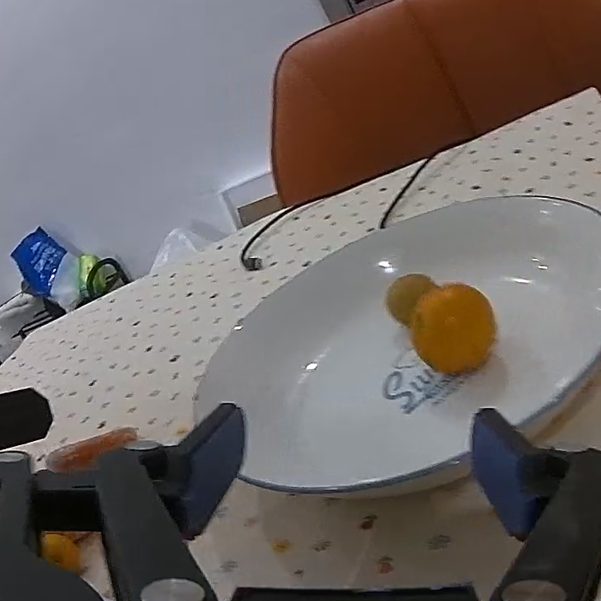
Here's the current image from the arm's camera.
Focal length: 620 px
Moving your eyes downward from the top of the picture, which do you hit first: the small fruit at (59, 550) or the small orange at (453, 326)?
The small orange
Suppose I flip the picture like a mirror. Where does the small fruit at (59, 550) land relative to the small orange at (453, 326): left or right?
Right
If objects are stored in an array ordered by image column, with index 0 at the left, which gets the last index: the small fruit at (59, 550) or the small orange at (453, 326)?
The small orange
